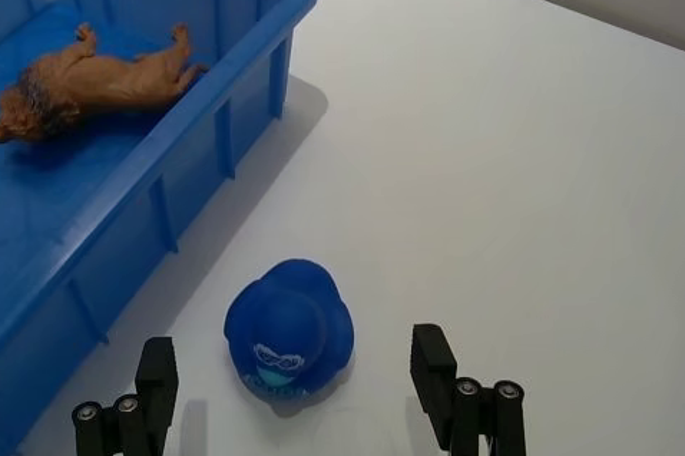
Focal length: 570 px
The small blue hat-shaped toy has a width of 5 centimetres.
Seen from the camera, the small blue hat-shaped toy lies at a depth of 18 centimetres.
